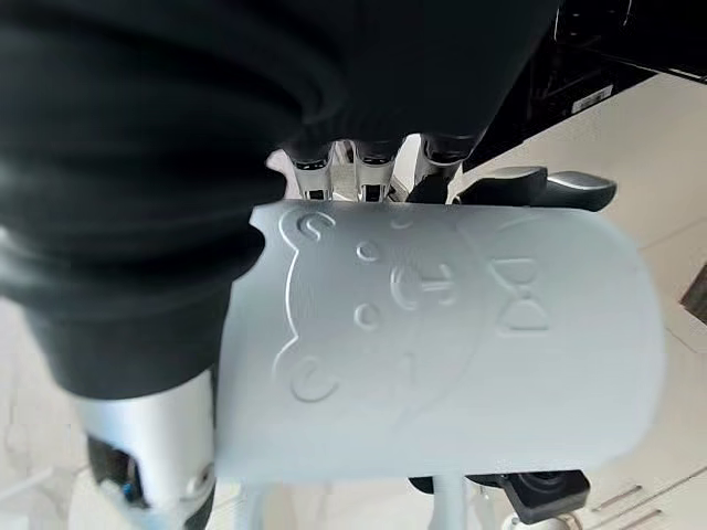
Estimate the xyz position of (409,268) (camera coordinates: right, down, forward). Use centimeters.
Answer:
(2.0, -0.4, 9.6)

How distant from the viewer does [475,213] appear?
0.349ft

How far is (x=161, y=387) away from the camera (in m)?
0.07

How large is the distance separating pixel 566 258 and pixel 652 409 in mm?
48

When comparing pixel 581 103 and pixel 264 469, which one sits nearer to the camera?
pixel 264 469

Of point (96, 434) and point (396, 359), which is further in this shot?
point (396, 359)

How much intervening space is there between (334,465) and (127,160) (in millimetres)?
87

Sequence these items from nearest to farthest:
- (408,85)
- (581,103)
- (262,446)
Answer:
(408,85) < (262,446) < (581,103)

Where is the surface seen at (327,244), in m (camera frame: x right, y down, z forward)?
(-0.003, -0.011, 0.098)

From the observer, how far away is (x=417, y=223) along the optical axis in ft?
0.34

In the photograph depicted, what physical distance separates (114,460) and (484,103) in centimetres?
10.8

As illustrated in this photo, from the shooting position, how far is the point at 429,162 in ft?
0.40

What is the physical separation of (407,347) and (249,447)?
1.91 inches

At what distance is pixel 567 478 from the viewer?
0.21m

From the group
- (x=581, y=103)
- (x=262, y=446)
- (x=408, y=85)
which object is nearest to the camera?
(x=408, y=85)

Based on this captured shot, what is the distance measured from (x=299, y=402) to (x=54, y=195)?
0.07m

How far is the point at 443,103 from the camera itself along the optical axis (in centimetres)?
7.5

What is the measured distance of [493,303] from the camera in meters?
0.10

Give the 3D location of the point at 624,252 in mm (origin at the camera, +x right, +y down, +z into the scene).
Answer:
(90, -10, 109)

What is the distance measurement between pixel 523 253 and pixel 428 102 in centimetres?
5.3

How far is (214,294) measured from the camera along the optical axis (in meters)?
0.07

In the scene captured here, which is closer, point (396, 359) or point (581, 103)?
point (396, 359)

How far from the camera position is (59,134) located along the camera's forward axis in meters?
0.04
